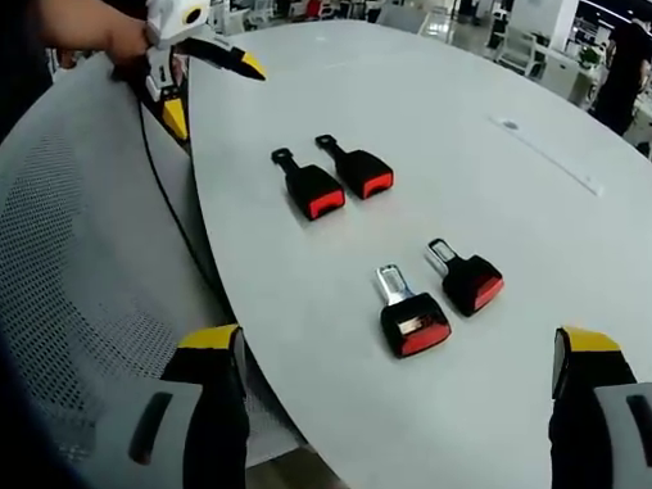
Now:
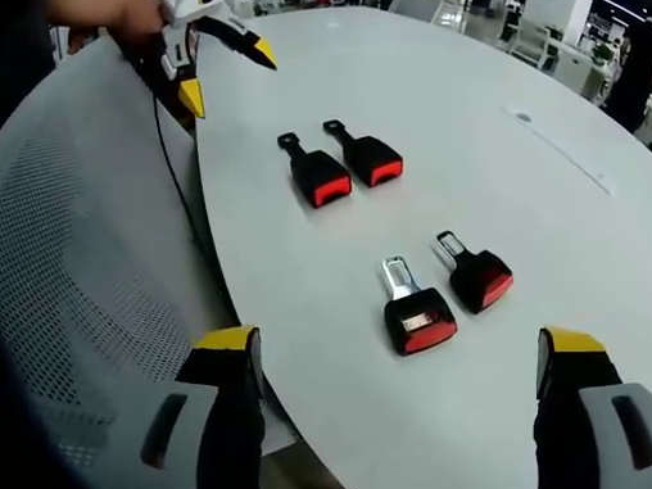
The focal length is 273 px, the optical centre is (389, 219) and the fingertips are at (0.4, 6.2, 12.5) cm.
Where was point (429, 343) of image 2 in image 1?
[424, 345]
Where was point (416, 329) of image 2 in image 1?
[411, 332]
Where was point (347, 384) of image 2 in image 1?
[347, 388]
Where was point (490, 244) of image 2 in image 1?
[480, 249]
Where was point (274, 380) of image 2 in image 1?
[276, 388]
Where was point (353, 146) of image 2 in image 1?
[345, 160]
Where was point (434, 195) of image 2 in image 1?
[425, 204]
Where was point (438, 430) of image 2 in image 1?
[436, 430]
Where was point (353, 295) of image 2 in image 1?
[349, 303]
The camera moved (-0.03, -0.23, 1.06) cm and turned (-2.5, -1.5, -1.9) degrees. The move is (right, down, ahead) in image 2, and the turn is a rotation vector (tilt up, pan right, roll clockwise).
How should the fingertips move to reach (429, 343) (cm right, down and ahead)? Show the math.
In image 1: (424, 345)
Lens distortion: too large to triangulate
Estimated depth: about 20.4 cm
Right of the camera: about 3.3 cm
Down from the camera: about 10.1 cm
Offset = (right, down, depth) - fingertips = (3.3, 10.1, 20.4) - (0.4, 6.2, 12.5) = (2.9, 3.9, 7.9) cm
Between the fingers? no
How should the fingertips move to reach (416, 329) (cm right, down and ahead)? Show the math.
In image 1: (411, 332)
Lens distortion: too large to triangulate
Estimated depth: about 20.0 cm
Right of the camera: about 2.1 cm
Down from the camera: about 8.6 cm
Offset = (right, down, depth) - fingertips = (2.1, 8.6, 20.0) - (0.4, 6.2, 12.5) = (1.7, 2.4, 7.5) cm
Between the fingers? no
